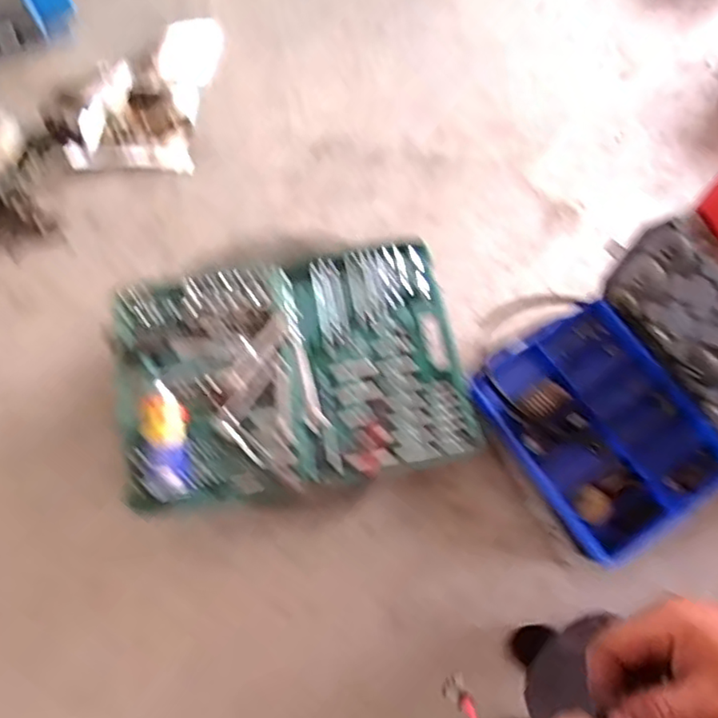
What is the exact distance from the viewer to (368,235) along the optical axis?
1535 millimetres

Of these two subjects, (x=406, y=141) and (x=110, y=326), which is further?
(x=406, y=141)

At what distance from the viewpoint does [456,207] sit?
1.59m

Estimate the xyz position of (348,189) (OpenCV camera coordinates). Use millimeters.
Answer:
(-29, -457, 1718)

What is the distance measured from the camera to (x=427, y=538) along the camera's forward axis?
1.30 m

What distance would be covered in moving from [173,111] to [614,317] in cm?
122.5

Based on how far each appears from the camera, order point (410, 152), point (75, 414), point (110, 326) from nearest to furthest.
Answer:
point (110, 326) → point (75, 414) → point (410, 152)

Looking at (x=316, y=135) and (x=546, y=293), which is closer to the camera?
(x=546, y=293)

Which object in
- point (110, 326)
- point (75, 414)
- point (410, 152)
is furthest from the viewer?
point (410, 152)

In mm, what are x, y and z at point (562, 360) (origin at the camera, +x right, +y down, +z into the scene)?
(444, 4, 1387)

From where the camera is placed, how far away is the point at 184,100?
1708 millimetres

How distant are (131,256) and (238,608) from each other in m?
0.86

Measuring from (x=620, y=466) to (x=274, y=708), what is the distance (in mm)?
825

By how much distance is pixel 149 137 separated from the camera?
5.414ft

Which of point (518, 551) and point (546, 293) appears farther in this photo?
point (546, 293)

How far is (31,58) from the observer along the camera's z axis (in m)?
1.75

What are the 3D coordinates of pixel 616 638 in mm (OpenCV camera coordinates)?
(155, 168, 383)

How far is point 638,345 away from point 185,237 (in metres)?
1.06

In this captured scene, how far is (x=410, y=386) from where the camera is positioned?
3.930 feet

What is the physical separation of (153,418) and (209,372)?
0.478 feet

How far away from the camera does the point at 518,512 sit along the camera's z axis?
4.335 feet

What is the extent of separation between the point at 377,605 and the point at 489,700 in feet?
0.90

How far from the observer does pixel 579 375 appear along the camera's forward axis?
1390 millimetres
